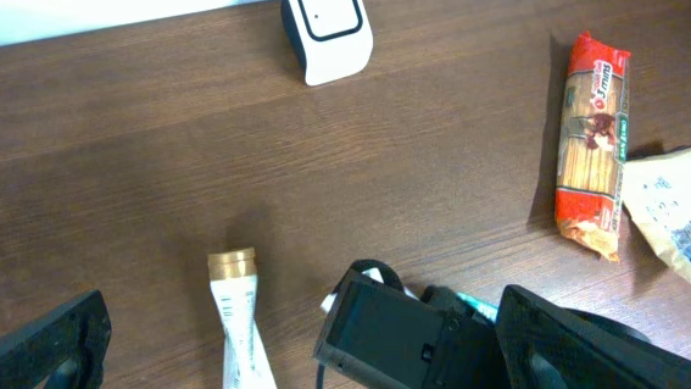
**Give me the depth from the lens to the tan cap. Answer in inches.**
around 15.2 inches

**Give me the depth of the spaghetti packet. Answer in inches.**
around 20.7 inches

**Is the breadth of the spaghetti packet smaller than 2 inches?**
no

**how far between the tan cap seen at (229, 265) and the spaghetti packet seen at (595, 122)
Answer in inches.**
around 20.0 inches

